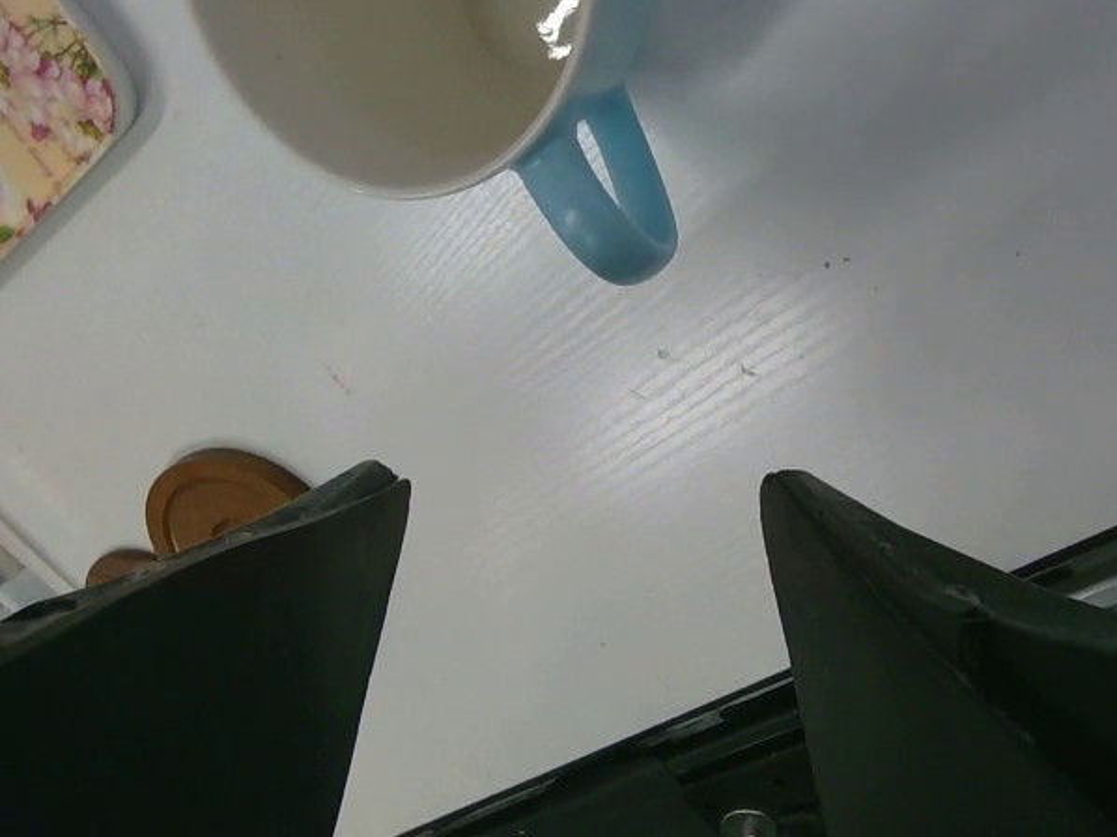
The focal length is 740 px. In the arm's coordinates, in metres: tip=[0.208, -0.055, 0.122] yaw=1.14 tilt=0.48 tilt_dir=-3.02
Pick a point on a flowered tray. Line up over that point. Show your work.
Flowered tray: at (60, 103)
Spot straight below the gripper: (673, 293)
Error right in the image ≈ -0.234 m
Error up in the image ≈ 0.053 m
Image right, in the arm's axes = (cos(yaw), sin(yaw)) = (cos(1.14), sin(1.14)) = (0.418, 0.909)
Image up, in the arm's axes = (-sin(yaw), cos(yaw)) = (-0.909, 0.418)
Move = error right × image right + error up × image up = -0.234 × (0.418, 0.909) + 0.053 × (-0.909, 0.418) = (-0.146, -0.191) m
New position = tip + move = (0.208, -0.055) + (-0.146, -0.191) = (0.062, -0.246) m
Distance to move = √((-0.146)² + (-0.191)²) = 0.240 m
Already lined up (within 0.02 m)? 0.240 ≥ 0.02, so no
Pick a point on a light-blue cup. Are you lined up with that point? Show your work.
Light-blue cup: at (424, 70)
Spot straight below the gripper: (673, 293)
Error right in the image ≈ -0.064 m
Error up in the image ≈ 0.071 m
Image right, in the arm's axes = (cos(yaw), sin(yaw)) = (cos(1.14), sin(1.14)) = (0.418, 0.909)
Image up, in the arm's axes = (-sin(yaw), cos(yaw)) = (-0.909, 0.418)
Move = error right × image right + error up × image up = -0.064 × (0.418, 0.909) + 0.071 × (-0.909, 0.418) = (-0.091, -0.028) m
New position = tip + move = (0.208, -0.055) + (-0.091, -0.028) = (0.117, -0.083) m
Distance to move = √((-0.091)² + (-0.028)²) = 0.095 m
Lined up (within 0.02 m)? 0.095 ≥ 0.02, so no
